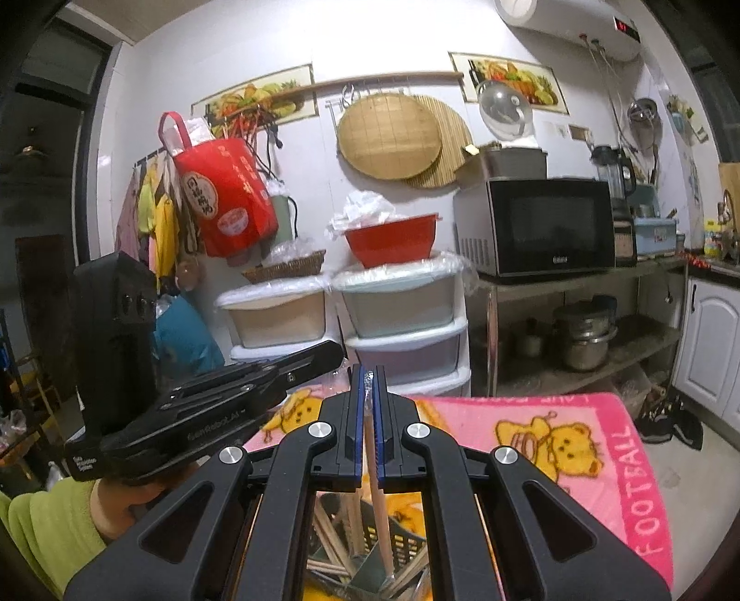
Question: As seen in the photo, which lies farther from the camera: the point at [343, 292] or the point at [269, 165]? Reply in plain English.
Answer: It would be the point at [269, 165].

Question: Report the point-to-point distance between the point at [269, 165] and the point at [156, 411]. Reply in plain English.
Answer: roughly 107 cm

Question: Tell me if the point at [198, 231] is beyond 50 cm from the camera. Reply YES or NO.
Answer: YES

Question: what is distance of the point at [248, 300] to the camera
Reply in plain English.
Answer: 72 cm.

Question: depth of the point at [156, 411]
Reply in plain English.
Answer: Close to 10 cm.

Question: Could you work out the distance between the point at [401, 289] and the point at [198, 231]? Reply in plain English.
Answer: approx 87 cm

Question: What's the depth of the point at [523, 160] in this frame? Reply in plain English.
Answer: It's roughly 62 cm from the lens.

